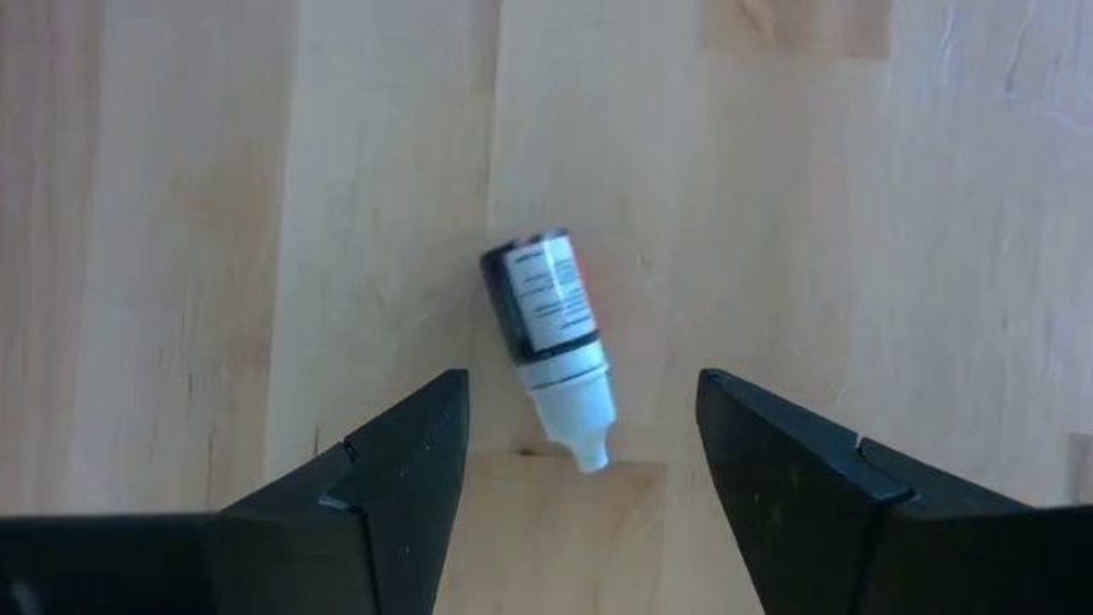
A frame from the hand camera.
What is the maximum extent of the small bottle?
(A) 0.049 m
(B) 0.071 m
A
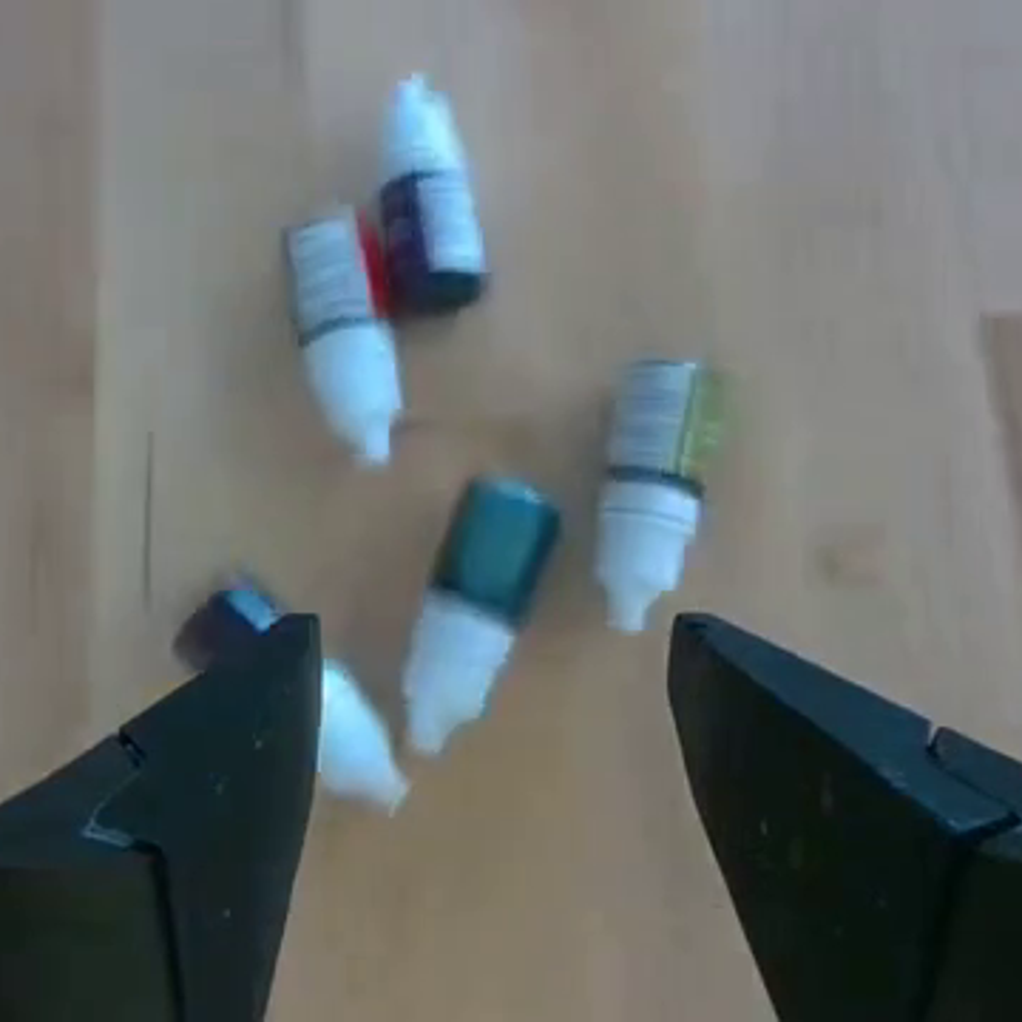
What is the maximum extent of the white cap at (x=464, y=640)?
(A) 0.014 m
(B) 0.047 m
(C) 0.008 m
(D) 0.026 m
D
